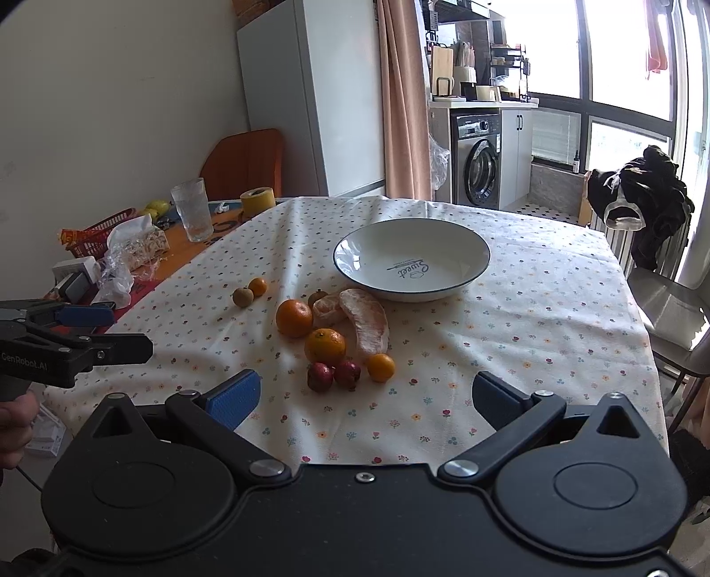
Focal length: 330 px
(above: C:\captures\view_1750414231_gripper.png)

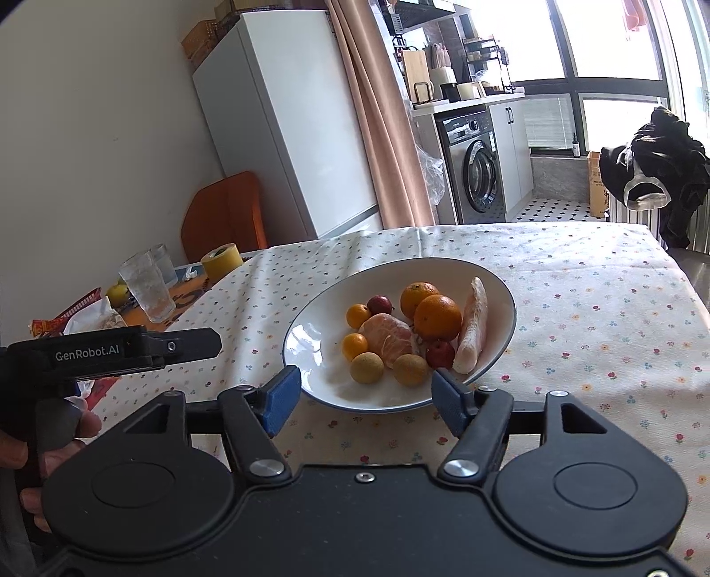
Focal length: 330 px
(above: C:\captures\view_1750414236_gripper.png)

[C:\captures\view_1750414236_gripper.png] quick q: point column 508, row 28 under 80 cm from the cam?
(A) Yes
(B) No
B
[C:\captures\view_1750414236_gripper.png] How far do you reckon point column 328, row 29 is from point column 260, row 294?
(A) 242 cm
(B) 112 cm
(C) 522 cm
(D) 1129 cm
B
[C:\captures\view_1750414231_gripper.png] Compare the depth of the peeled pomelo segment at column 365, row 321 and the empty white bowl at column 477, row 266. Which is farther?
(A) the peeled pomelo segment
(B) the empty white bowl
B
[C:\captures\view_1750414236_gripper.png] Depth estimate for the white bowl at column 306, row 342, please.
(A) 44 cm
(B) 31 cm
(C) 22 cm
B
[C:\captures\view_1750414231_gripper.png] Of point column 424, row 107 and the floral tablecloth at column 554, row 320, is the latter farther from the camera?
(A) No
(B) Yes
A
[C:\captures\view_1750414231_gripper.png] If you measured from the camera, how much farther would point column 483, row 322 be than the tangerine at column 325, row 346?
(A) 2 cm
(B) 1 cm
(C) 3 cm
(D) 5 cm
D
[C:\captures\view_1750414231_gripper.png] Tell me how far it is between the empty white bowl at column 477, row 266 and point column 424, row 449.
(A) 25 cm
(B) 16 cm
A
